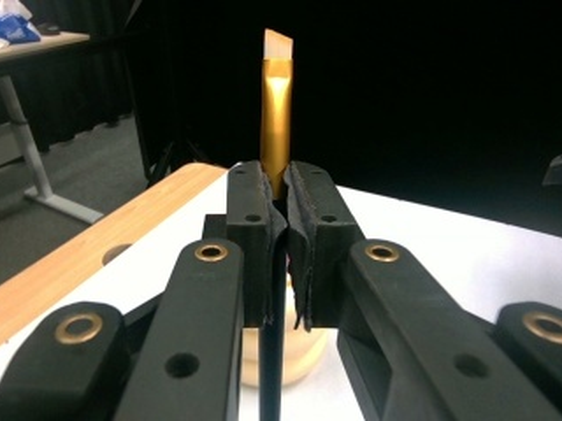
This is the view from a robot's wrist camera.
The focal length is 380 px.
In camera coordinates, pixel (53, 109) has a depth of 2114 mm.
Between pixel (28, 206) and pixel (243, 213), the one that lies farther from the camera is pixel (28, 206).
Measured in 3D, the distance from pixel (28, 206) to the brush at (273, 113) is 1987 mm.
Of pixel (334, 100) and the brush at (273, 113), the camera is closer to the brush at (273, 113).
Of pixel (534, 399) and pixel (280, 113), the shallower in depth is pixel (534, 399).
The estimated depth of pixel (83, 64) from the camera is 2195 mm.
